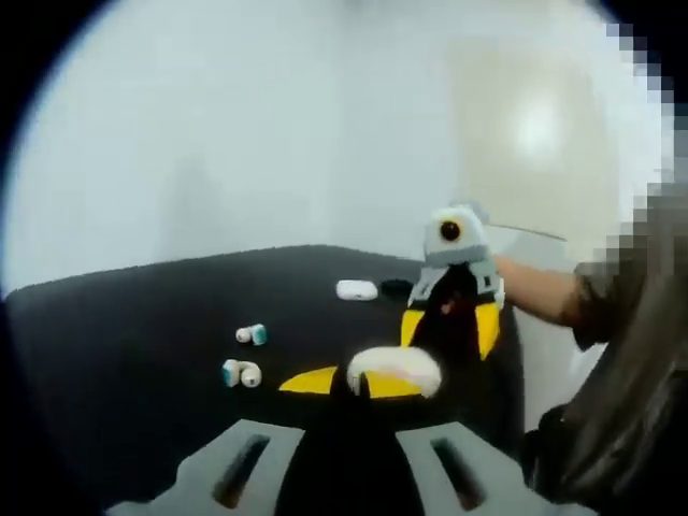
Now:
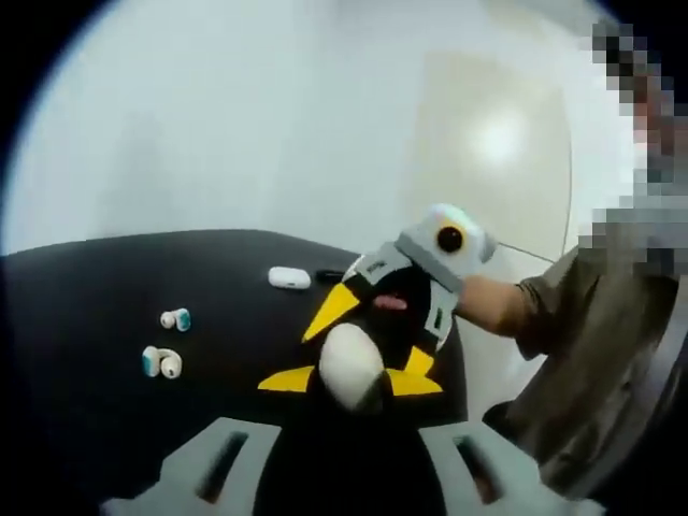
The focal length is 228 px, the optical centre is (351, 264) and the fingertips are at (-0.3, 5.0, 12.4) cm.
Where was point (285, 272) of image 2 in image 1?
[351, 285]
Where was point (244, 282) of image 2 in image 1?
[315, 297]
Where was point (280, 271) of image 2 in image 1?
[346, 284]
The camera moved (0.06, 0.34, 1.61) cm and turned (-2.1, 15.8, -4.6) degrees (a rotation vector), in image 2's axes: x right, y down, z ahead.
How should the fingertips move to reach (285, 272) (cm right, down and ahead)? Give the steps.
In image 1: (351, 285)
Lens distortion: small
Without the rotation = (351, 285) rotated by (2.1, -15.8, 4.6) degrees = (285, 275)
Shift in y = 275 - 272 = 3 px, too small to triangulate
Depth: about 30.6 cm
Right of the camera: about -9.1 cm
Down from the camera: about 1.0 cm
From the fingertips = (right, down, depth) - fingertips = (-9.1, 1.0, 30.6) - (-0.3, 5.0, 12.4) = (-8.8, -4.0, 18.2) cm
Is that point where the fingertips would close? no
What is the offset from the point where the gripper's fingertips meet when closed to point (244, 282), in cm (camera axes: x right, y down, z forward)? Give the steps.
In image 1: (315, 297)
Lens distortion: small
Without the rotation = (315, 297) rotated by (2.1, -15.8, 4.6) degrees = (244, 285)
Shift in y = 285 - 282 = 3 px, too small to triangulate
Depth: about 28.2 cm
Right of the camera: about -14.3 cm
Down from the camera: about 2.3 cm
From the fingertips = (right, down, depth) - fingertips = (-14.3, 2.3, 28.2) - (-0.3, 5.0, 12.4) = (-14.0, -2.7, 15.8) cm
Is that point where the fingertips would close? no
